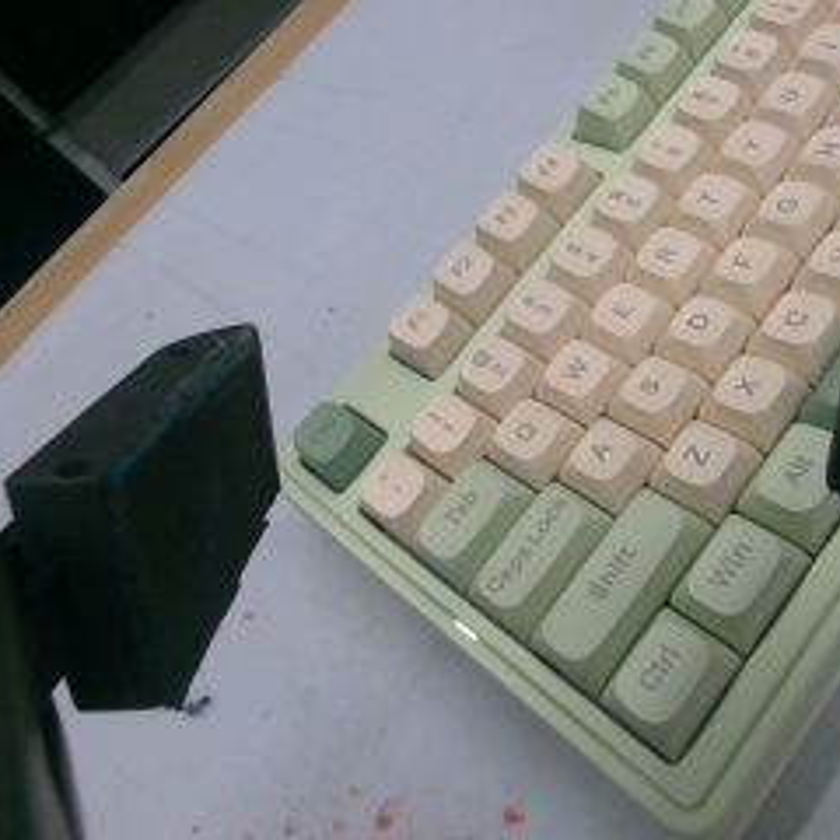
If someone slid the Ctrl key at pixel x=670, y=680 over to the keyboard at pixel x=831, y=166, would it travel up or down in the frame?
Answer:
Up
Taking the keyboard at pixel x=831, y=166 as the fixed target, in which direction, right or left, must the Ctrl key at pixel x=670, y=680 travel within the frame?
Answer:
Right
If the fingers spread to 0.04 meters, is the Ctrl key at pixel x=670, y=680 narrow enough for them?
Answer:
Yep
